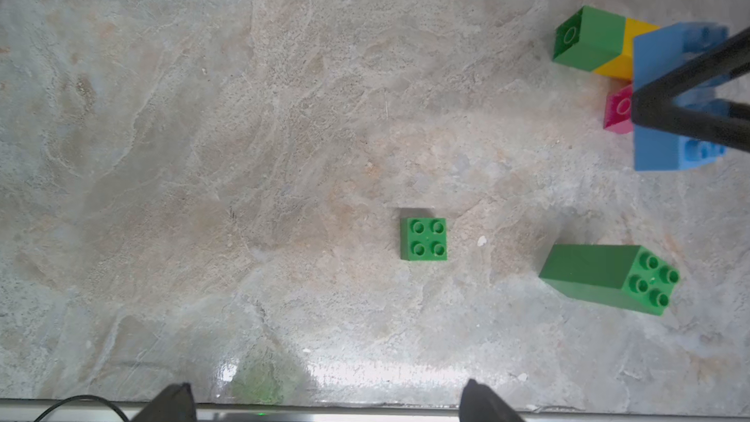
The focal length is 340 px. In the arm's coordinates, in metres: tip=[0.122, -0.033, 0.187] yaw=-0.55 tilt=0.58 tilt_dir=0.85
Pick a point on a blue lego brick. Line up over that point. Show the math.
Blue lego brick: at (667, 47)
Where the gripper would land: (303, 295)
Offset right in the image ≈ 0.180 m
Offset up in the image ≈ 0.131 m
Image right, in the arm's axes = (cos(yaw), sin(yaw)) = (cos(-0.55), sin(-0.55)) = (0.853, -0.523)
Image up, in the arm's axes = (-sin(yaw), cos(yaw)) = (0.523, 0.853)
Move = offset right * image right + offset up * image up = 0.180 * (0.853, -0.523) + 0.131 * (0.523, 0.853) = (0.222, 0.018) m
New position = tip + move = (0.122, -0.033) + (0.222, 0.018) = (0.344, -0.015) m
Length of the move = sqrt(0.222^2 + 0.018^2) = 0.223 m
Lined up to begin with (within 0.02 m)? 0.223 >= 0.02, so no
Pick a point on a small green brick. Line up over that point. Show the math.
Small green brick: at (591, 34)
Where the gripper would land: (303, 295)
Offset right in the image ≈ 0.236 m
Offset up in the image ≈ 0.196 m
Image right, in the arm's axes = (cos(yaw), sin(yaw)) = (cos(-0.55), sin(-0.55)) = (0.853, -0.523)
Image up, in the arm's axes = (-sin(yaw), cos(yaw)) = (0.523, 0.853)
Move = offset right * image right + offset up * image up = 0.236 * (0.853, -0.523) + 0.196 * (0.523, 0.853) = (0.304, 0.044) m
New position = tip + move = (0.122, -0.033) + (0.304, 0.044) = (0.426, 0.011) m
Length of the move = sqrt(0.304^2 + 0.044^2) = 0.307 m
Lined up to begin with (within 0.02 m)? 0.307 >= 0.02, so no
